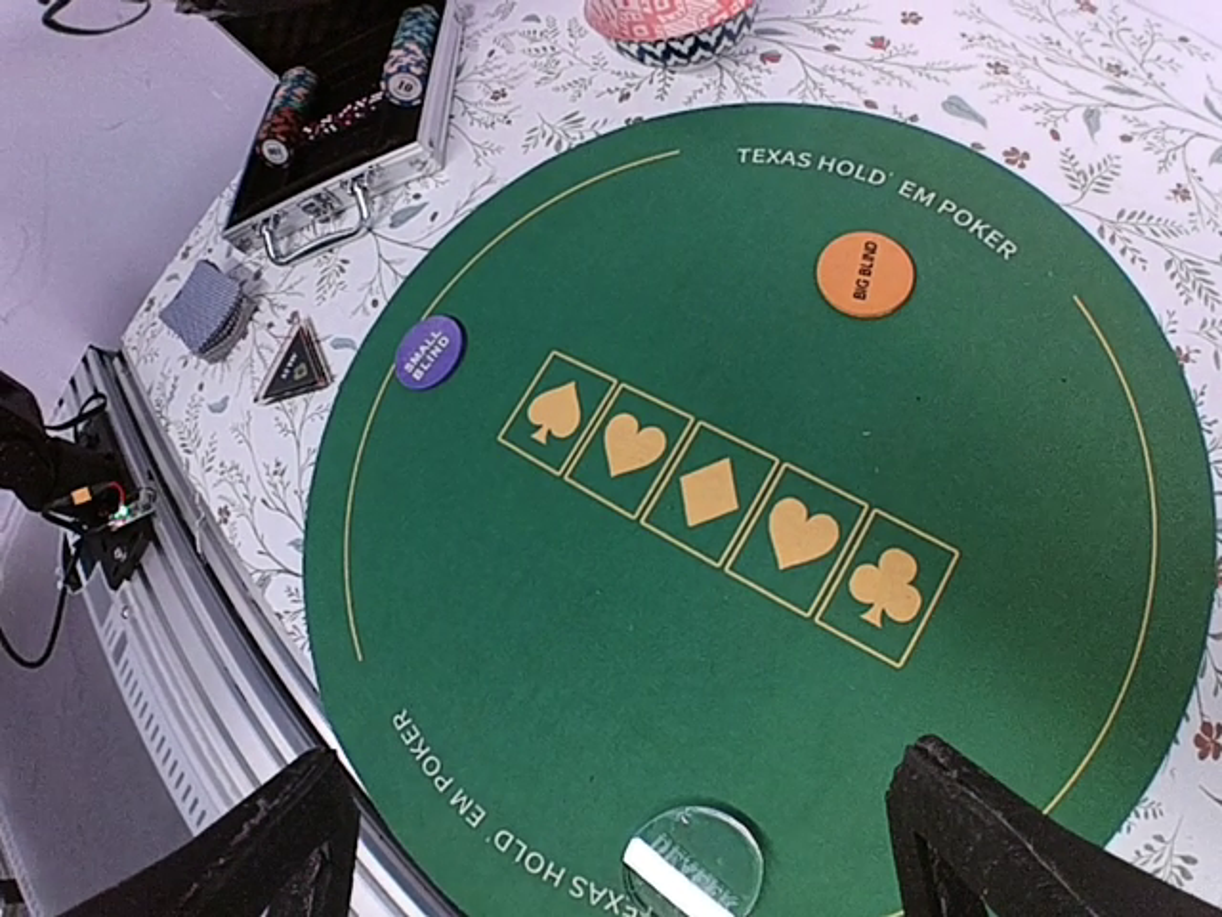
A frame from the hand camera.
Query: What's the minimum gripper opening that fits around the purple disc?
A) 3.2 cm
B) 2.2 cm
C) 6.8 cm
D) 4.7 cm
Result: D) 4.7 cm
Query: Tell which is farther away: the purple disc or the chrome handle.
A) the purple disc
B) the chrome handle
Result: B) the chrome handle
